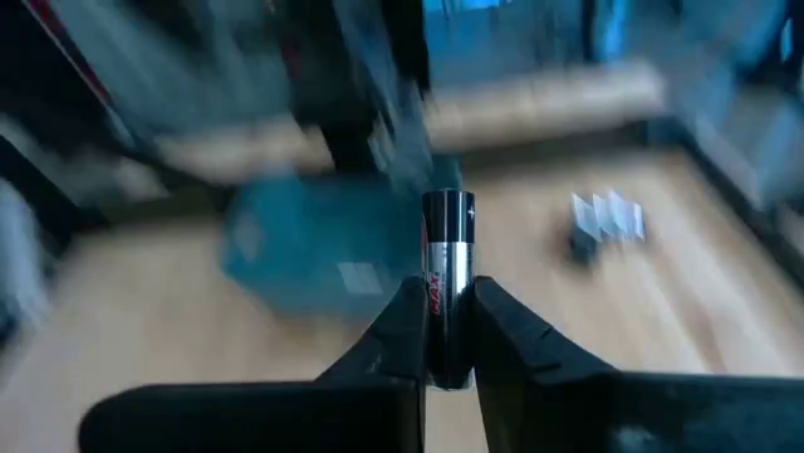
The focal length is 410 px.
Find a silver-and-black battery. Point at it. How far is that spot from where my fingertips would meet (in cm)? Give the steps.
Where the fingertips would meet: at (448, 295), depth ≈ 10.9 cm
Silver-and-black battery: at (447, 203), depth ≈ 10.0 cm
Ahead = object depth - fingertip depth = 10.0 - 10.9 = -0.9 cm
Right of the fingertips ≈ -0.1 cm
Down from the fingertips ≈ -2.4 cm
Straight-line distance = √(ahead² + right² + down²) = √((-0.9)² + (-0.1)² + (-2.4)²) = 2.6 cm
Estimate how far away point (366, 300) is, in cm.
32.9
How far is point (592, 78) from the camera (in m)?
0.578
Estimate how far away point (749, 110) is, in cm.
168.3
